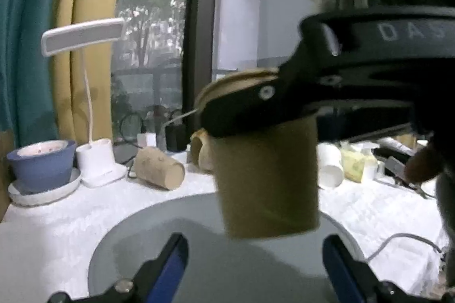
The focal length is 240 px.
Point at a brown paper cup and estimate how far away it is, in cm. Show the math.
Location: (154, 166)
Endpoints: (152, 183), (166, 154)
Size in pixels = √((166 - 152)² + (183 - 154)²) = 32 px
Actual size ≈ 5.9 cm
Distance from the camera = focal length · actual size / size in pixels = 240 · 5.9 / 32 = 44.2 cm
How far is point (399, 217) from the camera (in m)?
0.34
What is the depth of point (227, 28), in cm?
73.1
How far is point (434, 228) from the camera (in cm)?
30.5
